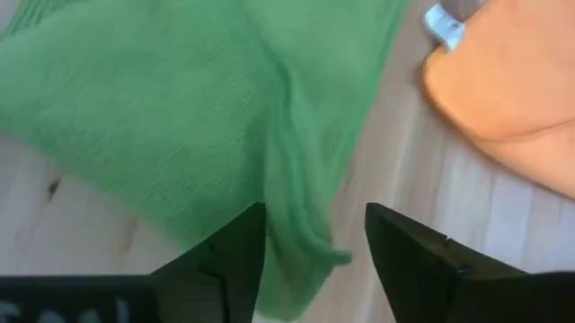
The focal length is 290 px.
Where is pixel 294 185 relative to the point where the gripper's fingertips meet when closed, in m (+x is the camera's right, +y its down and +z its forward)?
(-0.008, -0.008, 0.023)

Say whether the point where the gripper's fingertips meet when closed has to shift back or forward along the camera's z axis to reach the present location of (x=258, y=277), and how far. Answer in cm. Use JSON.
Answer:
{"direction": "back", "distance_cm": 1.9}

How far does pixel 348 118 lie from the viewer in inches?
6.43

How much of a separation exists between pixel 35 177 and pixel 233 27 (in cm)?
10.4

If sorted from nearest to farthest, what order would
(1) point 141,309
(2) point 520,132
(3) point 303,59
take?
(1) point 141,309 < (3) point 303,59 < (2) point 520,132

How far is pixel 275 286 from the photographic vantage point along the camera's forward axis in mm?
137

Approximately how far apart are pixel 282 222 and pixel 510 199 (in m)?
0.191

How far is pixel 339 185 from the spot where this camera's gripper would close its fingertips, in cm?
5.7

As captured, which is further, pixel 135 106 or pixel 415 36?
pixel 415 36

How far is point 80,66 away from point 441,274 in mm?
143

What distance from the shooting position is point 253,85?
0.140m

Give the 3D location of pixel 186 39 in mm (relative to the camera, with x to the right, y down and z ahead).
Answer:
(-46, -56, 131)

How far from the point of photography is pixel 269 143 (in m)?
0.138

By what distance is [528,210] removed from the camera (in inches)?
8.85

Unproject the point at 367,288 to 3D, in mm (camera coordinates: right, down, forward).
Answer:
(46, 73, 168)

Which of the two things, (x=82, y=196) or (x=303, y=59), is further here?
(x=303, y=59)

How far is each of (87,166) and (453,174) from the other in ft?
0.680

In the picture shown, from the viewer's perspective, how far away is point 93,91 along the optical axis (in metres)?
0.118

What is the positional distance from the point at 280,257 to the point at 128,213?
69 millimetres

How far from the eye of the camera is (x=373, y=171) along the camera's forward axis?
0.171m

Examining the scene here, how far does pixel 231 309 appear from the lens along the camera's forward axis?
0.064m

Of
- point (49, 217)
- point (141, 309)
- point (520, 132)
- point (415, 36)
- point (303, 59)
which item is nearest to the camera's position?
point (141, 309)

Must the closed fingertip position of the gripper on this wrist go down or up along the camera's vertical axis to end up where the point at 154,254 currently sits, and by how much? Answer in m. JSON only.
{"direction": "down", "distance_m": 0.022}

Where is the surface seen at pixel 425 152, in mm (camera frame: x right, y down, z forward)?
(88, -6, 186)

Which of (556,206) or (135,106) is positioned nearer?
(135,106)

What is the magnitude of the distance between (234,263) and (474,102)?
20.2 cm

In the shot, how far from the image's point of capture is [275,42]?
0.145m
